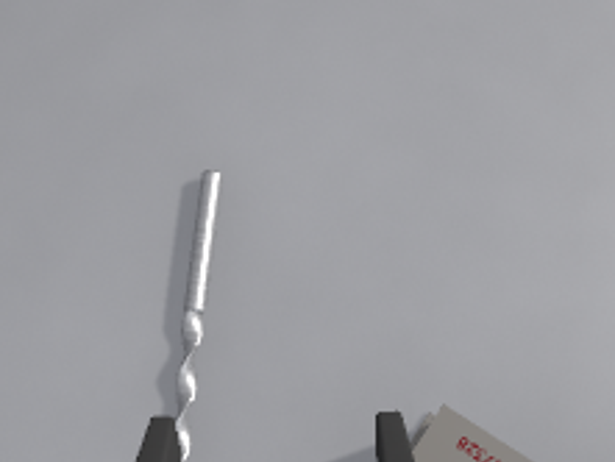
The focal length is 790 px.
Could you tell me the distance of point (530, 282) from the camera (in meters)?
0.17

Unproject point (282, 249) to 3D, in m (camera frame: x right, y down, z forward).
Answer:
(-0.006, 0.004, 0.181)

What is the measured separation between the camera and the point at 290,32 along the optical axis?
0.20m

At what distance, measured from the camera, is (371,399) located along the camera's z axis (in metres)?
0.17

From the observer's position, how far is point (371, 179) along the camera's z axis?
0.18m

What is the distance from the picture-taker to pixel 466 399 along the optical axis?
0.17m

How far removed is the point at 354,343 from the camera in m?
0.17

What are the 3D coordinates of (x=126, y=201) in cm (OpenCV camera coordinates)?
(-4.3, -0.7, 18.7)

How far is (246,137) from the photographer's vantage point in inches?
7.44

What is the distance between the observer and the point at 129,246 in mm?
184

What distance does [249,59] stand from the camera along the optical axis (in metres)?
0.20
